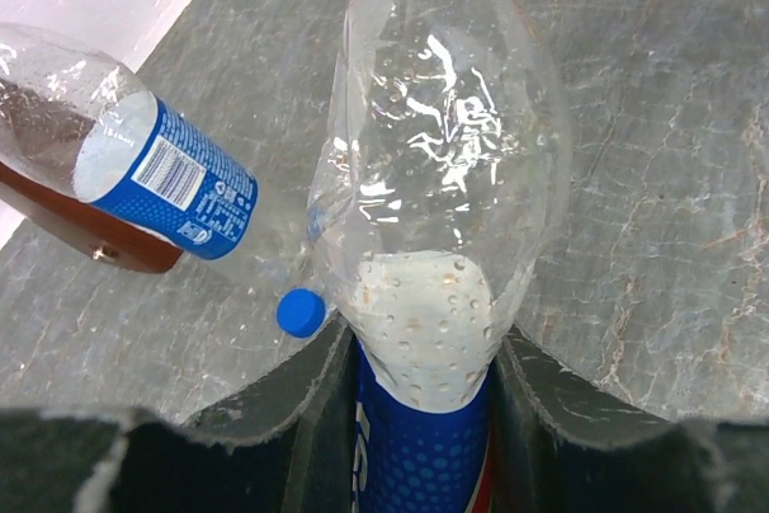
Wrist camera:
I want a half-size crop that includes the blue label seen at 187,192. Which half do I discard, right or left?
=> right
Suppose the picture is reflected across a vertical line. Would the blue cap seen at 302,306 then sit to the right or left of the bottle seen at 52,103?
=> left
If a horizontal line sweeps up the photo from its bottom edge, which would it touch first, the blue cap seen at 302,306 or the blue label seen at 187,192?
=> the blue cap
Using only one horizontal arrow key, which one, right or left, walks a crosshair from the bottle seen at 52,103 onto the blue label seen at 187,192?
=> right
To back off from the blue cap seen at 302,306, should the gripper head left or right in the camera's view?
=> right
For a loop over y counting up from 0 in top-left-origin pixel coordinates, which is reached first, the bottle seen at 52,103 or the blue cap seen at 302,306?
=> the bottle
